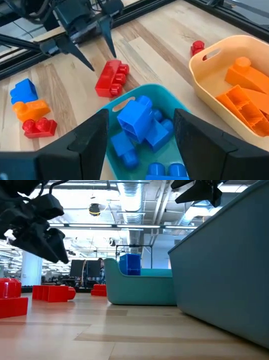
depth to the blue block near (135,117) - 26.4 cm
vertical fingertip jog to the blue block near (135,117) in wrist frame - down by 8.0 cm
